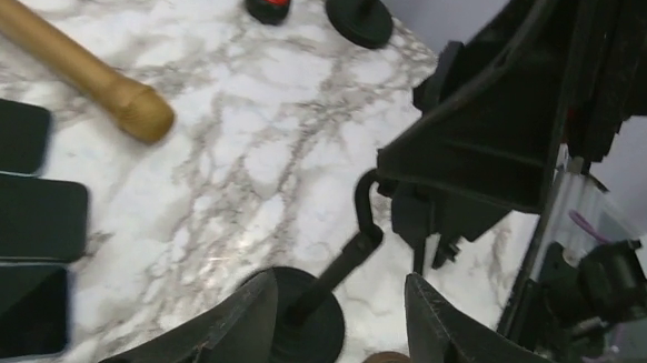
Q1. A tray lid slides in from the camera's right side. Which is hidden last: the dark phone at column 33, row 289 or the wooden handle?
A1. The dark phone

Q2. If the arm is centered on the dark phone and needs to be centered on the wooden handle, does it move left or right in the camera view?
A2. Right

